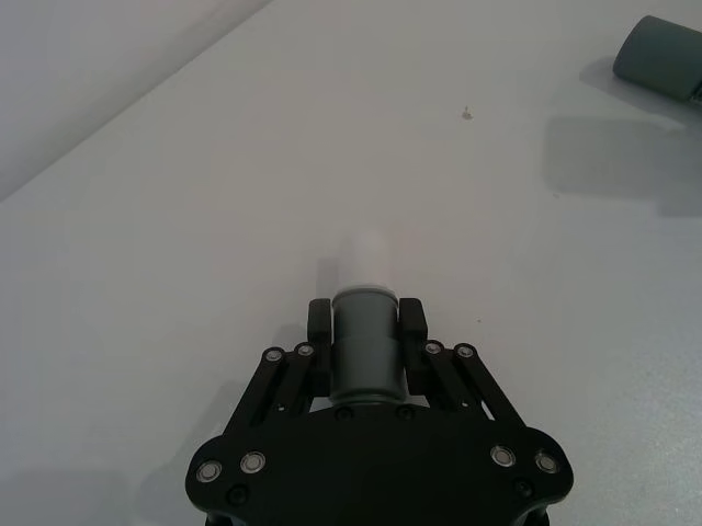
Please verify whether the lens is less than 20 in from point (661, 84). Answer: Yes
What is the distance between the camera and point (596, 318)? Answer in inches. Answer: 6.6 in
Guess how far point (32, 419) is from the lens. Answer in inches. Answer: 6.0 in
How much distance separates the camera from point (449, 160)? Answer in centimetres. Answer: 21.1 cm
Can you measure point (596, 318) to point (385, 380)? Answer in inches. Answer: 3.7 in
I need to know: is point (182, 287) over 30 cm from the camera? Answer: No
